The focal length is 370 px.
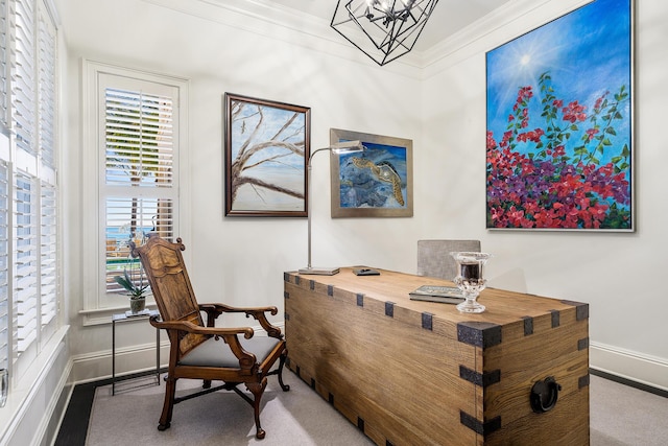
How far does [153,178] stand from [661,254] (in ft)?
11.9

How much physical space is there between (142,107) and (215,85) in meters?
0.61

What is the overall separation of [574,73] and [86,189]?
12.4 ft

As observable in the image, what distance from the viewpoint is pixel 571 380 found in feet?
5.10

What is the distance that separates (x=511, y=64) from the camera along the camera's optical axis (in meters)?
3.34

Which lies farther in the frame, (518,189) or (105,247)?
(518,189)

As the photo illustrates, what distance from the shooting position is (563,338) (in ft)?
4.97

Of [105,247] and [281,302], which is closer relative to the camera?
[105,247]

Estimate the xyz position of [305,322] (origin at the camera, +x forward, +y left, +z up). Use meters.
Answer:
(2.52, 0.20, -0.68)

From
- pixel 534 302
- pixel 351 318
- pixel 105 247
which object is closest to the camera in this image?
pixel 534 302

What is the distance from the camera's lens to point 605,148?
8.80 ft

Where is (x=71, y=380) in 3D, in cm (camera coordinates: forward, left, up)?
(249, 179, -107)

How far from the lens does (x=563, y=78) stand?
2.94 metres

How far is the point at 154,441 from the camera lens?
6.31 ft

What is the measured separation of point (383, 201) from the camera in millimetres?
4043

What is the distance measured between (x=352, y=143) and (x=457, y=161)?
1833mm

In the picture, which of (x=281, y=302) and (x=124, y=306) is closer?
(x=124, y=306)

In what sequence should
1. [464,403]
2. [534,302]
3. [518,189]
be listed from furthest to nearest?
[518,189] > [534,302] > [464,403]

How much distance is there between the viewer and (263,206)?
3258 mm

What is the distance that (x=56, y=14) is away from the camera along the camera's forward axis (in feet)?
7.37

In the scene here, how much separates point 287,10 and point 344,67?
77cm

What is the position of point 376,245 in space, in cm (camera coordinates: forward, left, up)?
(399, -46, -25)

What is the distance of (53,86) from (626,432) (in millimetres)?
3857
